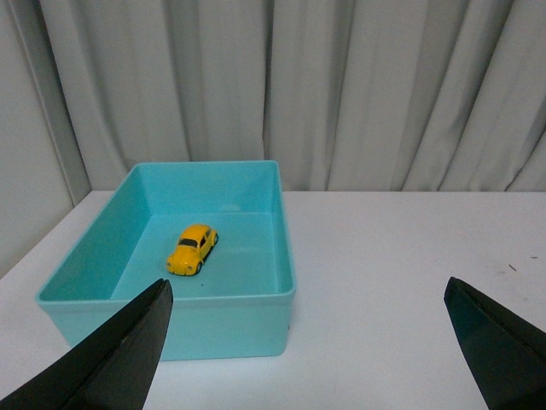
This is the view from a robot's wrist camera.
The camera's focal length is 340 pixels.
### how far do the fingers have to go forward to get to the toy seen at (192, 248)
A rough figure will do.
29 centimetres

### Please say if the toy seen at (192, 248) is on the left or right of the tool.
left

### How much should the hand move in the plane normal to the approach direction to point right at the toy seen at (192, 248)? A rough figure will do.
left 12 centimetres and down 20 centimetres

